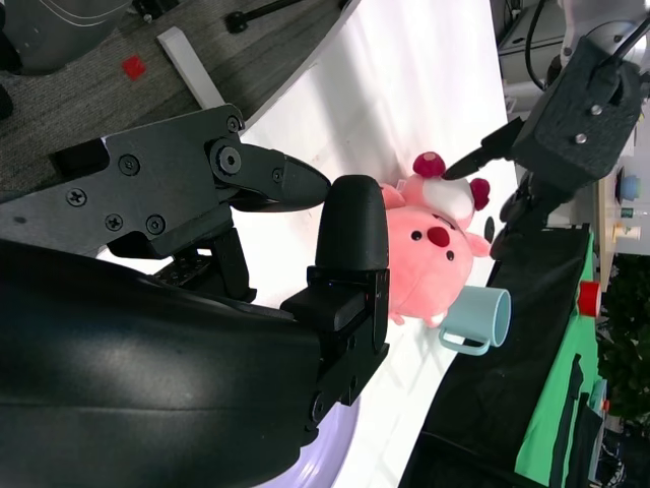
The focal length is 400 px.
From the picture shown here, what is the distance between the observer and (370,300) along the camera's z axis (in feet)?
0.40

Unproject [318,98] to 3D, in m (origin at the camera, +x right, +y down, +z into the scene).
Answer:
(-0.009, -0.140, 0.376)

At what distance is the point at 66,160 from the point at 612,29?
32.9cm

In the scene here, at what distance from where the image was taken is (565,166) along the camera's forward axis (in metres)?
0.24

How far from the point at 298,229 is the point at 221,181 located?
0.28m

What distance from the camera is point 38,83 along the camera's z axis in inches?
29.64

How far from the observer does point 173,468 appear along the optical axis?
6.1 cm

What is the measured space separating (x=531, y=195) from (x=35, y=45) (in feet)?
1.63

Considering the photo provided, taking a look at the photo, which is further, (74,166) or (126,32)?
(126,32)

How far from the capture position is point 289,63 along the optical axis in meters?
1.25

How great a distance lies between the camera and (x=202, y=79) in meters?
0.98

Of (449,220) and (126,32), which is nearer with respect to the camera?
(449,220)

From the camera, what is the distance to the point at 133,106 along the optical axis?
2.937 ft

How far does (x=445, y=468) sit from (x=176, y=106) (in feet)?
3.50

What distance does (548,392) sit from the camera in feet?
3.23

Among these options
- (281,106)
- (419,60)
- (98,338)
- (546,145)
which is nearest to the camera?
(98,338)

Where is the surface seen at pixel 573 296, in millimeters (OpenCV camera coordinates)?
(713, 144, 1153)

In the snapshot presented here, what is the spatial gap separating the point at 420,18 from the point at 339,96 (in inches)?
8.10

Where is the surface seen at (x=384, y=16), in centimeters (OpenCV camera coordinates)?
(6.4, -25.8, 44.6)

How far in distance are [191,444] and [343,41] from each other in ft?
1.34

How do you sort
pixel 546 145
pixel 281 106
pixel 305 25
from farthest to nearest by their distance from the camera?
pixel 305 25 > pixel 281 106 > pixel 546 145

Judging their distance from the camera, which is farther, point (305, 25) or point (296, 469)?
point (305, 25)

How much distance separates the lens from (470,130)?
26.71 inches
